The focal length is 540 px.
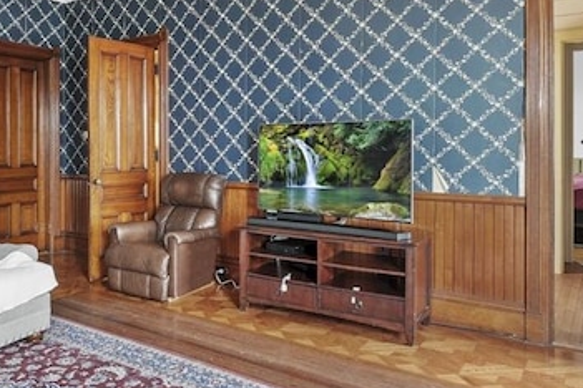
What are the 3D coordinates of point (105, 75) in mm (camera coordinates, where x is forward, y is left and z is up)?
(4512, 1634, 1044)

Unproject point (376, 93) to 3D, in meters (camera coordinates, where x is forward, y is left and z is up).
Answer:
(4.07, -0.60, 0.74)

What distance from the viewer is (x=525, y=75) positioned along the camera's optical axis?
3.60 m

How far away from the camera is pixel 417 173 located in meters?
4.00

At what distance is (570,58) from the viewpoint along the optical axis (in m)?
6.27

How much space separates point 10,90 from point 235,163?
8.97 ft

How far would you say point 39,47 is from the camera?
215 inches

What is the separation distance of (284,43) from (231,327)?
7.40ft

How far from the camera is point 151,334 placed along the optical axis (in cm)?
347

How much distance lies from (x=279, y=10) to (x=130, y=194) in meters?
2.11

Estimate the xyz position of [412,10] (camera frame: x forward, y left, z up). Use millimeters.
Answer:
(3880, -822, 1283)

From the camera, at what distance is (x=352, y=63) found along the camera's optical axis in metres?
4.14

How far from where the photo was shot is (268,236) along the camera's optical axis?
424 cm

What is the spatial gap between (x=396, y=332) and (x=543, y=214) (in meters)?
1.15

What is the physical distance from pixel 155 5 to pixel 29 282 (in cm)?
312

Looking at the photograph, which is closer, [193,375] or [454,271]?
[193,375]

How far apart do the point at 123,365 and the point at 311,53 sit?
2.68m

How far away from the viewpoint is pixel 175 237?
165 inches

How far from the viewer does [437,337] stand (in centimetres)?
373

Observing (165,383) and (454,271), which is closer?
(165,383)

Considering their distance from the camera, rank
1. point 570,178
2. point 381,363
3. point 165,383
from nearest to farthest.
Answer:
point 165,383
point 381,363
point 570,178

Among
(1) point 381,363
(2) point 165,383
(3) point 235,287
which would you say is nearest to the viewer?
(2) point 165,383

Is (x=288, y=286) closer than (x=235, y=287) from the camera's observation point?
Yes
